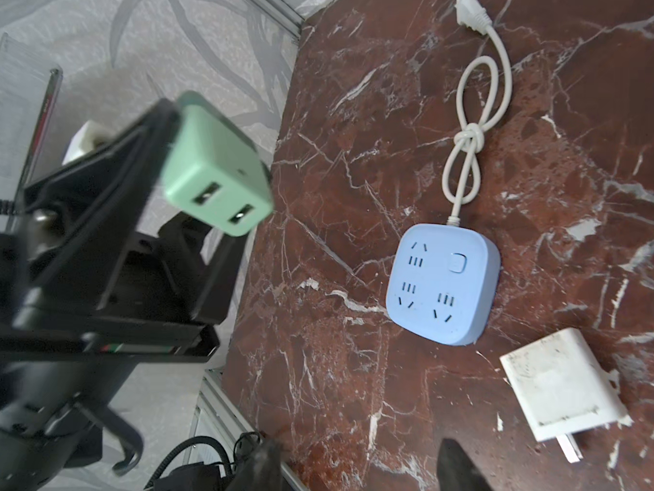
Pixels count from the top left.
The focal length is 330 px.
**Sweeping a sheet leftward across the whole view, which ends up covered first: the plug or the blue strip?**
the blue strip

**From the camera's view, a person staring at the blue strip hears 'look at the plug'. Which way do they turn, right or left?**
left

**With two side-by-side cameras at this spot, which would have the smaller pixel offset between views: the blue strip or the plug?**
the blue strip

**If pixel size alone were used to judge real size, would that method underestimate or overestimate the blue strip relative to the plug?**
underestimate

